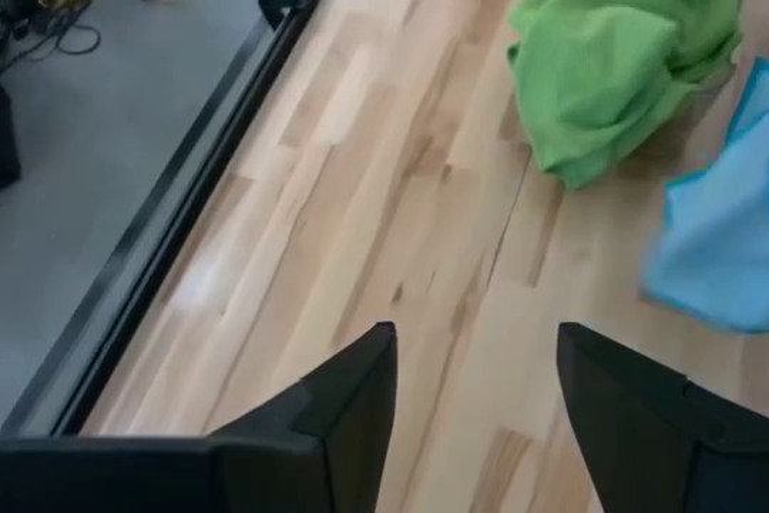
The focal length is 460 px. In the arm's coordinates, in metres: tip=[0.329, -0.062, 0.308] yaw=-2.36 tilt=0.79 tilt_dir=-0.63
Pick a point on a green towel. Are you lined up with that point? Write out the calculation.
Green towel: at (611, 57)
Going straight down, the gripper lands at: (509, 435)
Offset right in the picture ≈ 0.098 m
Offset up in the picture ≈ 0.262 m
Picture right, in the arm's axes = (cos(yaw), sin(yaw)) = (cos(-2.36), sin(-2.36)) = (-0.710, -0.704)
Picture up, in the arm's axes = (-sin(yaw), cos(yaw)) = (0.704, -0.710)
Move = offset right × picture right + offset up × picture up = 0.098 × (-0.710, -0.704) + 0.262 × (0.704, -0.710) = (0.115, -0.255) m
New position = tip + move = (0.329, -0.062) + (0.115, -0.255) = (0.444, -0.317) m
Distance to move = √(0.115² + (-0.255)²) = 0.280 m
Lined up (within 0.02 m)? 0.280 ≥ 0.02, so no
